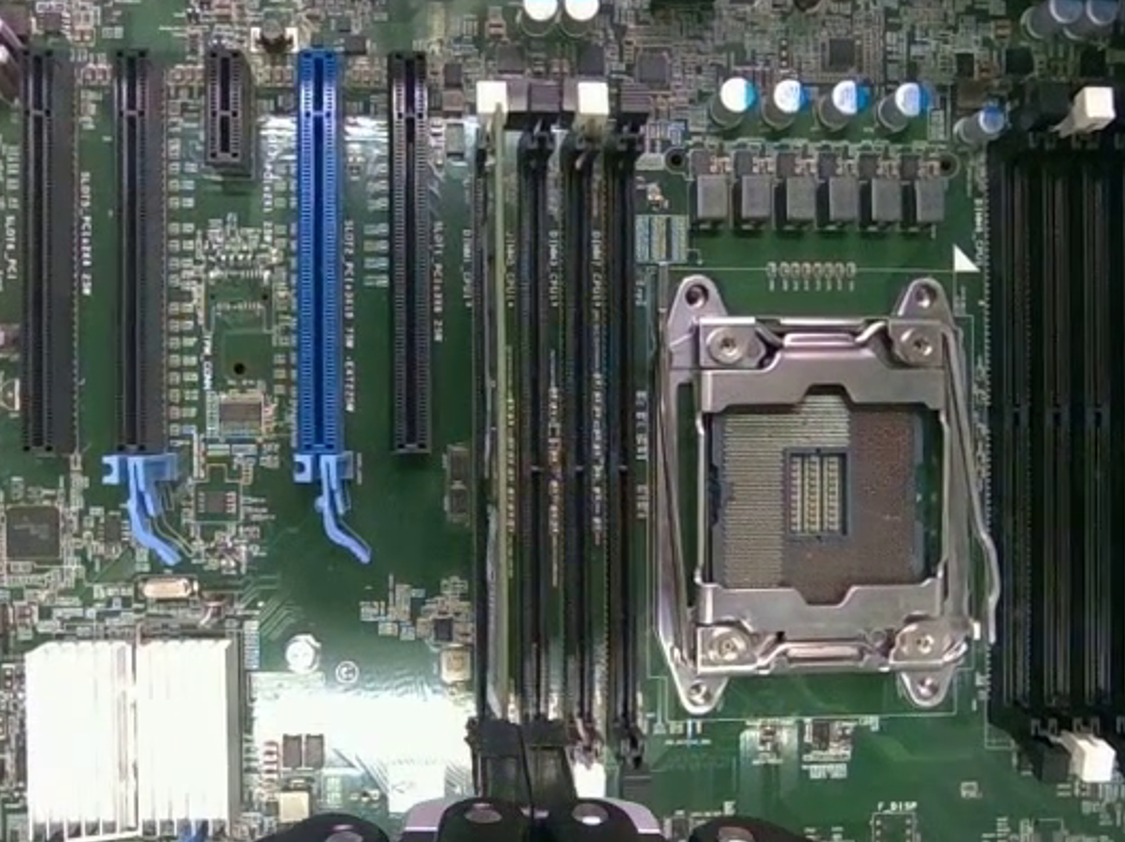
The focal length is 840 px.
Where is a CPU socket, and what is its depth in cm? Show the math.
Location: (817, 513)
Edges: (822, 319), (828, 670)
Size in pixels = √((828 - 822)² + (670 - 319)²) = 351 px
Physical size ≈ 8.3 cm
Distance = focal length × physical size / size in pixels = 840 × 8.3 / 351 = 19.9 cm
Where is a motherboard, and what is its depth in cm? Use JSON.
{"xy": [364, 341], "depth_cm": 19.7}
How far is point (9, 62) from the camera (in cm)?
18.5
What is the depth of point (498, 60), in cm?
19.8
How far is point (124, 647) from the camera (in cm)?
18.8
